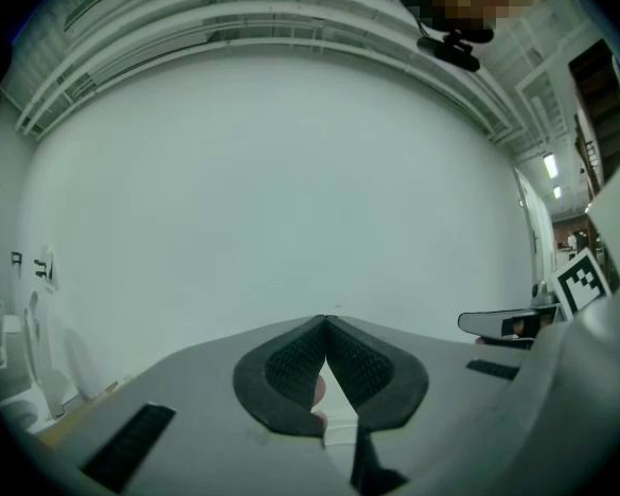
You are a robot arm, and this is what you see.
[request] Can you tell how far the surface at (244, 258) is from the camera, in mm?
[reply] Approximately 499 mm.
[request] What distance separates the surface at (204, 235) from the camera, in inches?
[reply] Approximately 19.1 in.
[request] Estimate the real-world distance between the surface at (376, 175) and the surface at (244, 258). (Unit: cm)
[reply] Approximately 62.4 cm.
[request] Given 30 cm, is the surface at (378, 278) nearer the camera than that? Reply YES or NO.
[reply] NO.
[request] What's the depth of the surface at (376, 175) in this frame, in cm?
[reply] Approximately 62.2 cm.
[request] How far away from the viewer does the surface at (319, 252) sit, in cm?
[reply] Approximately 53.9 cm.
